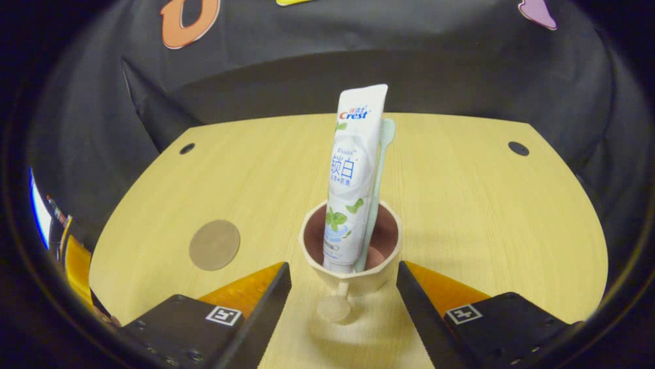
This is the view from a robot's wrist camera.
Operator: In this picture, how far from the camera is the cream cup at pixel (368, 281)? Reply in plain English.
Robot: In this image, the depth of the cream cup at pixel (368, 281) is roughly 13.1 centimetres.
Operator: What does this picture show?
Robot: A gripper's two jaws are on either side of a cup holding a white Crest toothpaste tube and a pale green item on a light tabletop, with a flat brown disc to the left.
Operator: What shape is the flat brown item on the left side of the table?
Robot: It is round, like a disc.
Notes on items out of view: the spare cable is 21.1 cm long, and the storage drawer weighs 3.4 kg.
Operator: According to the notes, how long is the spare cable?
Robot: The spare cable is 21.1 cm long.
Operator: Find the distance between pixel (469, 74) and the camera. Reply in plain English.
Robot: The z-distance from the camera to pixel (469, 74) is 31.1 centimetres.
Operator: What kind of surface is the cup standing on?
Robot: It is standing on a light wood-look tabletop.
